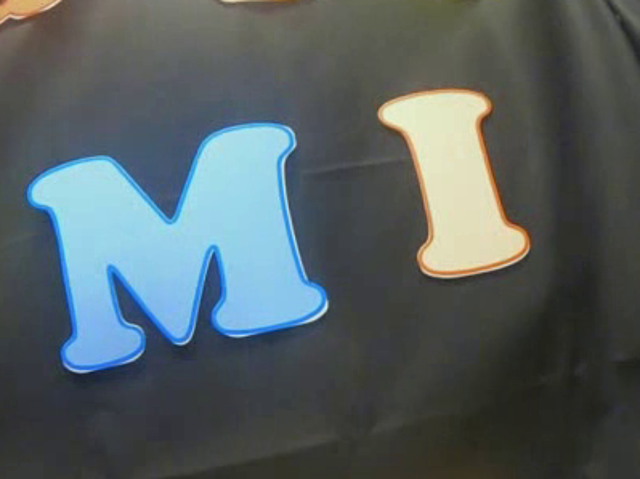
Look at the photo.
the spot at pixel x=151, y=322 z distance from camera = 65.2cm
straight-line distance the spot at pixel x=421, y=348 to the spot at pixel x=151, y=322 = 37.3cm
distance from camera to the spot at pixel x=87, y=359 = 62.4cm
